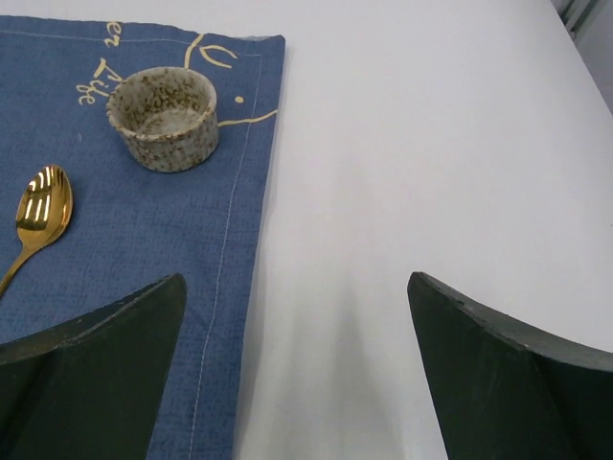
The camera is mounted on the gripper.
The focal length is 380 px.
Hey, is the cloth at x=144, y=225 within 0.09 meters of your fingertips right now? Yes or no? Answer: no
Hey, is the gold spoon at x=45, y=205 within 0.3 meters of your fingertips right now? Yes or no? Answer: yes
